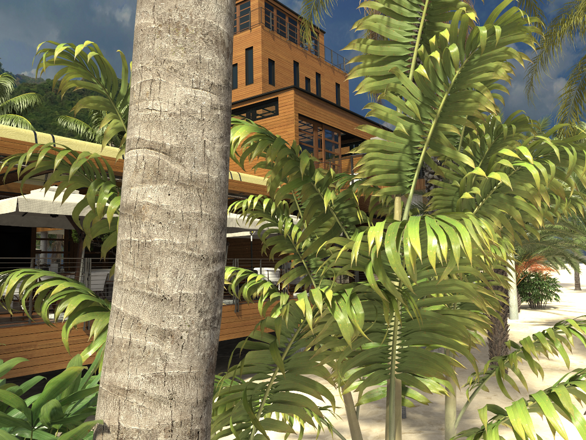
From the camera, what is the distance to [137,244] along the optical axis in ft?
5.72

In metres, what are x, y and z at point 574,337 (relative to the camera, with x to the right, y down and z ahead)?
(9.67, 4.35, 17.40)

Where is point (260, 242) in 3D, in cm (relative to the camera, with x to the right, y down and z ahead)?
(-118, 114, 1816)

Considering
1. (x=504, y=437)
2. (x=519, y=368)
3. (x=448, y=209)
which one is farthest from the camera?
(x=519, y=368)

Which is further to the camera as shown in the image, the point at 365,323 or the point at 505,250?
the point at 505,250

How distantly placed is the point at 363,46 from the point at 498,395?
8871mm

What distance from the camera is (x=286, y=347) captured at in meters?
3.03

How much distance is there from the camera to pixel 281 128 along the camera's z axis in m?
18.0

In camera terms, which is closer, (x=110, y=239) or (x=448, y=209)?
(x=110, y=239)

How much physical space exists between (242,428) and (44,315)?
4.64 ft

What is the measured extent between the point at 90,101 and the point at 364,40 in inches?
76.5

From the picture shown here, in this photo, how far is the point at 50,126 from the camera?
36548mm

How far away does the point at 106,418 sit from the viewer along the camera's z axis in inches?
67.3

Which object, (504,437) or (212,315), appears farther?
(504,437)

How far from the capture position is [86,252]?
18.7 m

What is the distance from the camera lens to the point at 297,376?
3164 millimetres

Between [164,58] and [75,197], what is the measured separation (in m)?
7.57

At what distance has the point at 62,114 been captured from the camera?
37.3m

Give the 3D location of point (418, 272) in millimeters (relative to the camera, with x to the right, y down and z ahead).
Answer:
(665, 332, 2688)

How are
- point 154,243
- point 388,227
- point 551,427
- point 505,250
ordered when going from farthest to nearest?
point 505,250 > point 551,427 > point 388,227 > point 154,243

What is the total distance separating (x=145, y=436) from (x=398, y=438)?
2.05 m

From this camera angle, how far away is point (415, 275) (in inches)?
81.0

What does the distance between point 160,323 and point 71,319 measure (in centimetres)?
169
